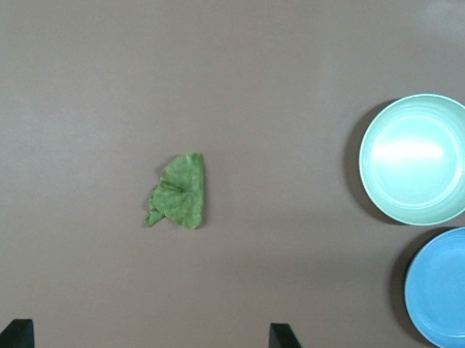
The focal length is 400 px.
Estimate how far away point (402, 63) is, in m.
0.61
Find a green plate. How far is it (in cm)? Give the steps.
Location: (425, 150)
Edges: (424, 94), (424, 224)
Apparent size = 224 - 94 = 130 px
Actual size ≈ 19.9 cm
Depth = focal length * actual size / apparent size = 400 * 19.9 / 130 = 61.2 cm
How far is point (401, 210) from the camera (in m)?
0.61
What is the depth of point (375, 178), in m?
0.61
